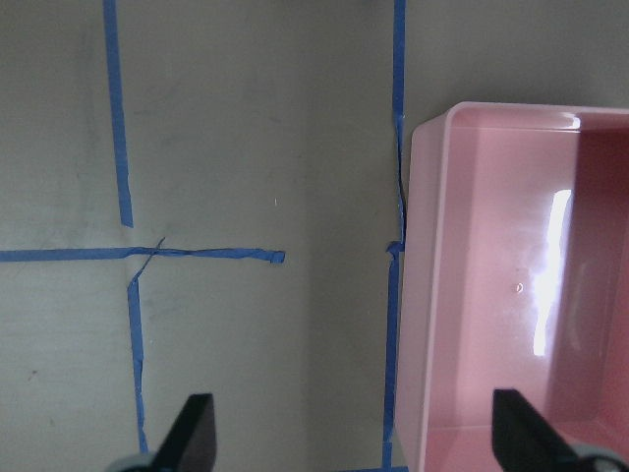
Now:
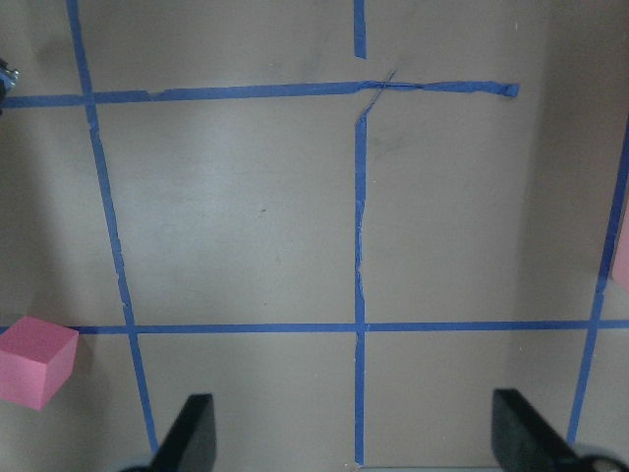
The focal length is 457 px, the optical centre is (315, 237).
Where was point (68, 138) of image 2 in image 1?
out of view
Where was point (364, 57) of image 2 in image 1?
[131, 225]
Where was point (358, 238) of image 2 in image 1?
[138, 398]
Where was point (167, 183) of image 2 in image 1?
out of view
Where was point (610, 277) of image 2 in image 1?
[395, 426]
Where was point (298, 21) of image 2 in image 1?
[61, 191]
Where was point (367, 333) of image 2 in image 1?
out of view
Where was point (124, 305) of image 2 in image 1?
out of view
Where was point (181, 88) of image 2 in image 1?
out of view
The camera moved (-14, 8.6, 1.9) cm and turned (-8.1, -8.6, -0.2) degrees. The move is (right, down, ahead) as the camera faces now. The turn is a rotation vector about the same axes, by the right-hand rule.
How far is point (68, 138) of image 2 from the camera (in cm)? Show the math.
In image 1: out of view, so can't triangulate
Estimated depth ~ 42.1 cm
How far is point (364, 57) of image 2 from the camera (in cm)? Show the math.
In image 1: (131, 225)
Lens distortion: small
With the camera's turn undone = (131, 225) rotated by (8.1, 8.6, 0.2) degrees = (205, 161)
Parallax in x = 205 - 364 = -159 px
Pixels from centre = 205 - 315 = -110 px
Depth = (focal length * move right - pixels from centre * move ahead) / parallax = (457 * (-14) - (-110) * 1.9) / (-159) = (-6398 - (-209)) / (-159) = -6189 / (-159) = 38.9 cm
